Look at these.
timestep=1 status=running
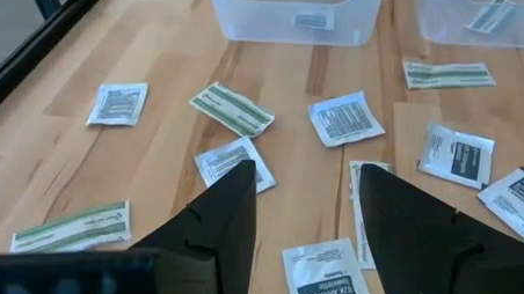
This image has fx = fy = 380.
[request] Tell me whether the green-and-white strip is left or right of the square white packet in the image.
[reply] left
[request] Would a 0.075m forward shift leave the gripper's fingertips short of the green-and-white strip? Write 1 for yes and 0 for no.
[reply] 1
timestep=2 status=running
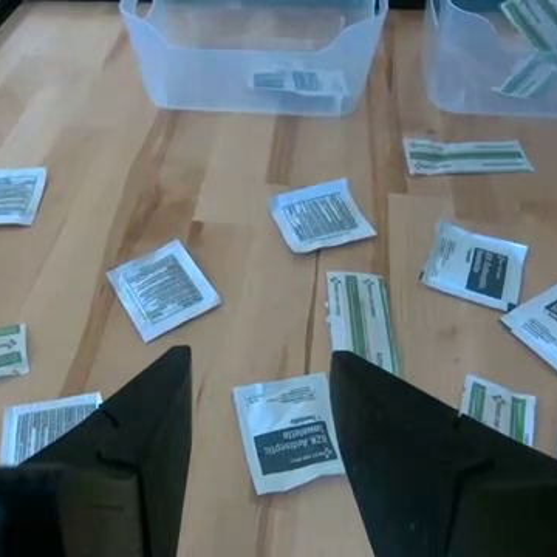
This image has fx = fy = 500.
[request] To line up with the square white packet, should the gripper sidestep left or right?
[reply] right
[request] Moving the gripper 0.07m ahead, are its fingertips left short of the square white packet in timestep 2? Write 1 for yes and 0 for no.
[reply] 1
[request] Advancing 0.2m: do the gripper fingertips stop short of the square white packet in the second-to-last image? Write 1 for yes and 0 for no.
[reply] 0
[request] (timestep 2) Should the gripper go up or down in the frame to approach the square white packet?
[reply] down
